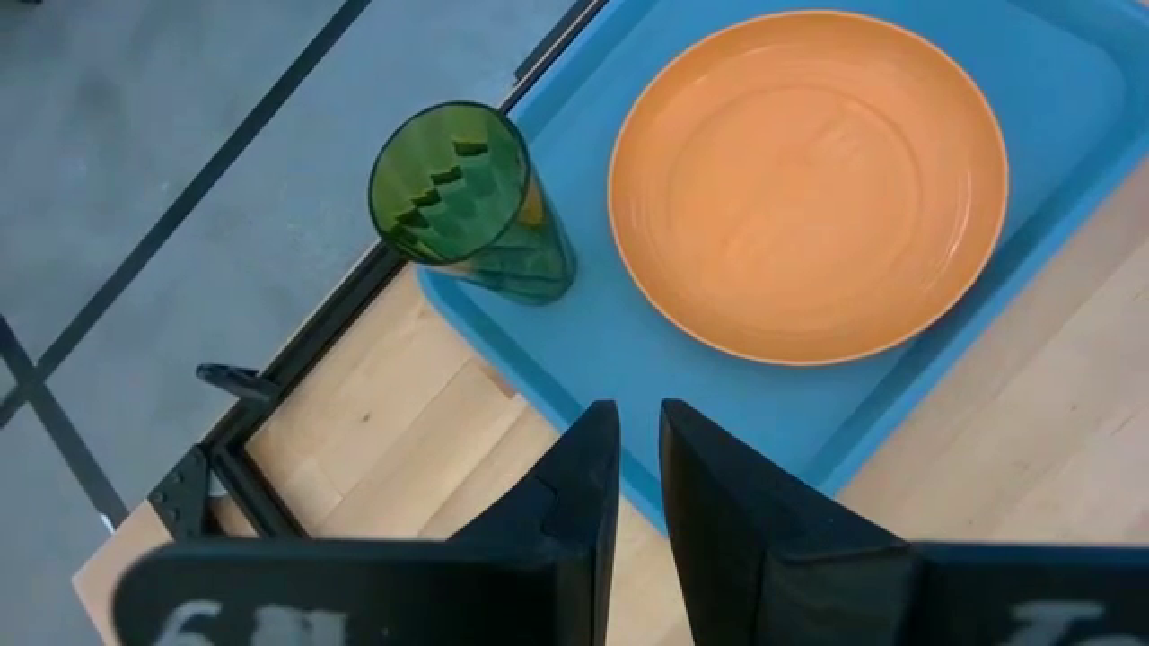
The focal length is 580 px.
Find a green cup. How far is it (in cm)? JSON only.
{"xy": [464, 218], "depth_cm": 36.2}
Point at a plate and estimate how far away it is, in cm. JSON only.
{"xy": [808, 198], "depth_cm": 39.9}
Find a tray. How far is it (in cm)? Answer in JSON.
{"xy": [1051, 54], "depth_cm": 38.6}
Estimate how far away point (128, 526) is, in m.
0.496
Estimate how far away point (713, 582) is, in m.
0.074
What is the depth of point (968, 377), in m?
0.364
